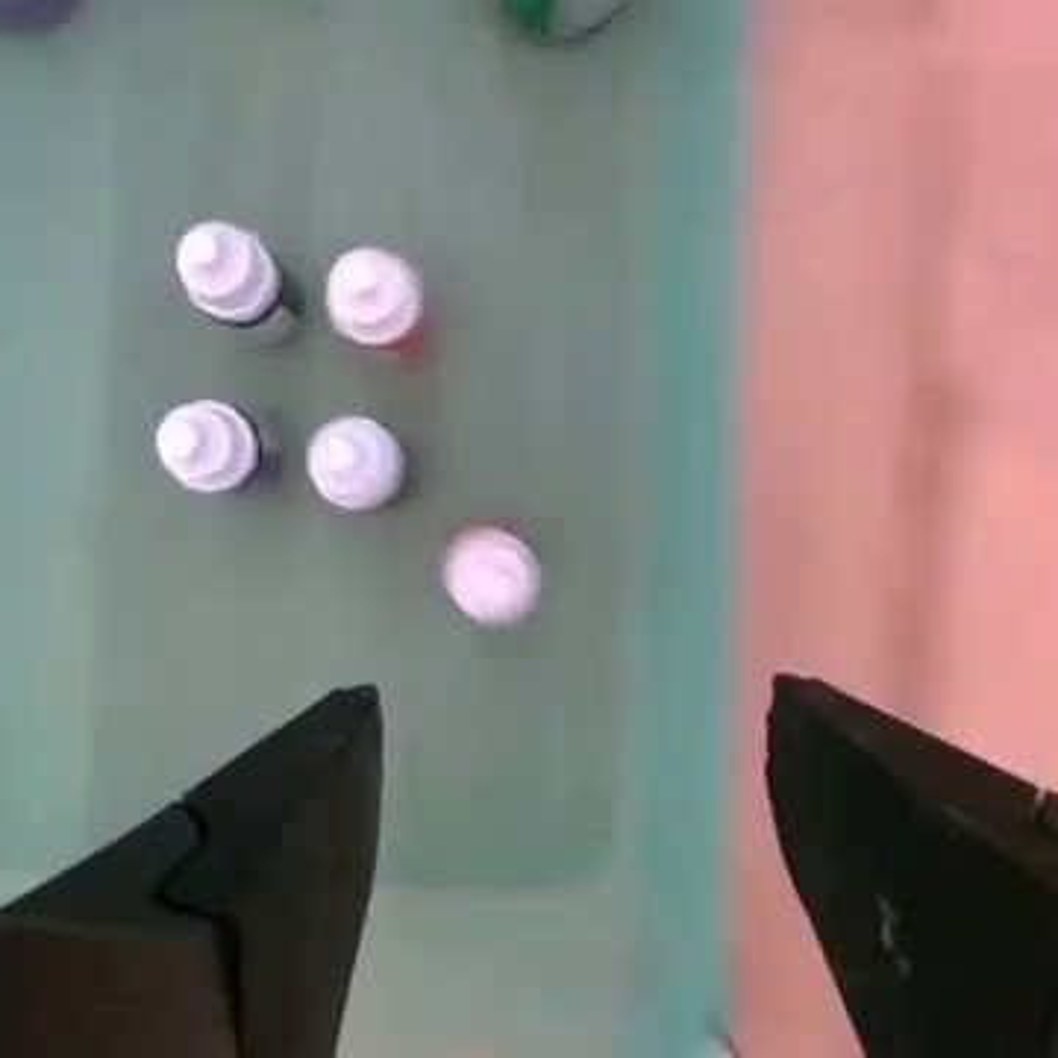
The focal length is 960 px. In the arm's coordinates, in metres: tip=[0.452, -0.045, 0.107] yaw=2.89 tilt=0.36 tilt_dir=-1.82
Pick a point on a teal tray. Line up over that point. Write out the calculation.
Teal tray: pixel (60, 648)
Spot straight below the gripper: (523, 626)
Gap right in the picture ≈ -0.109 m
Gap up in the picture ≈ -0.005 m
Picture right, in the arm's axes = (cos(yaw), sin(yaw)) = (cos(2.89), sin(2.89)) = (-0.969, 0.249)
Picture up, in the arm's axes = (-sin(yaw), cos(yaw)) = (-0.249, -0.969)
Move = gap right · picture right + gap up · picture up = -0.109 · (-0.969, 0.249) + (-0.005) · (-0.249, -0.969) = (0.107, -0.022) m
New position = tip + move = (0.452, -0.045) + (0.107, -0.022) = (0.559, -0.067) m
Length of the move = √(0.107² + (-0.022)²) = 0.109 m
Lined up already (within 0.02 m)? 0.109 ≥ 0.02, so no
